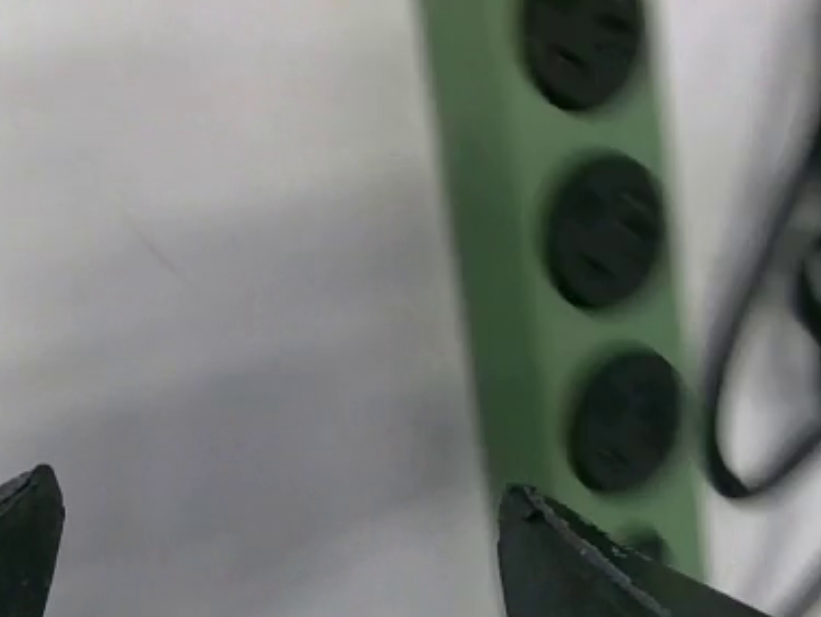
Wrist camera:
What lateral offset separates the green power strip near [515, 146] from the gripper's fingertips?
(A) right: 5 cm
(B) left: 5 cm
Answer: A
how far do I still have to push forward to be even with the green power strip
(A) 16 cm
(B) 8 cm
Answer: B
